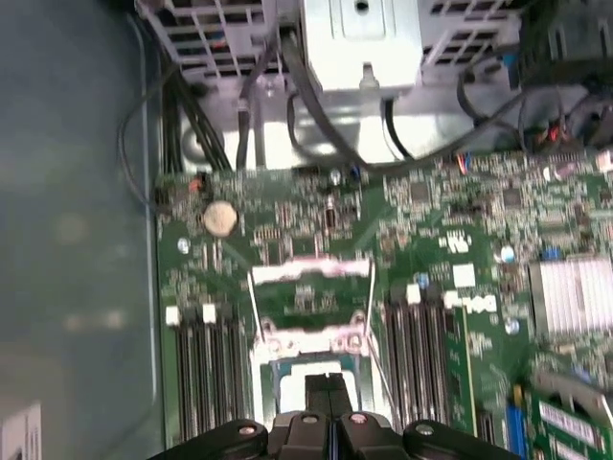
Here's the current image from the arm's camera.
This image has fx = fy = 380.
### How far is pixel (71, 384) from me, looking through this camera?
Depth: 139 mm.

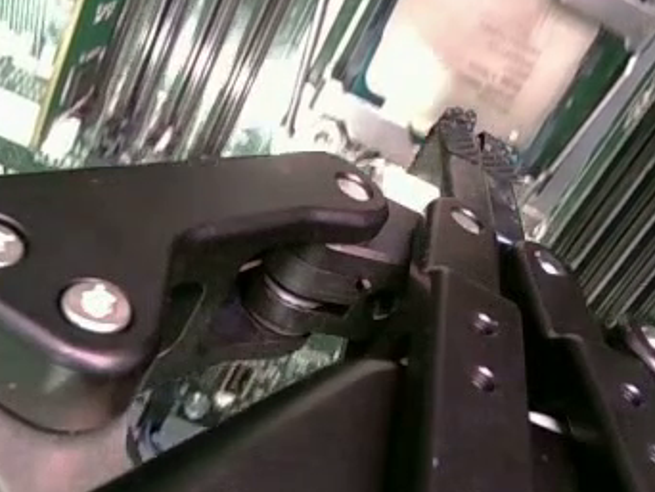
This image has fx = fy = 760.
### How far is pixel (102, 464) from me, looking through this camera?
Depth: 72 mm.

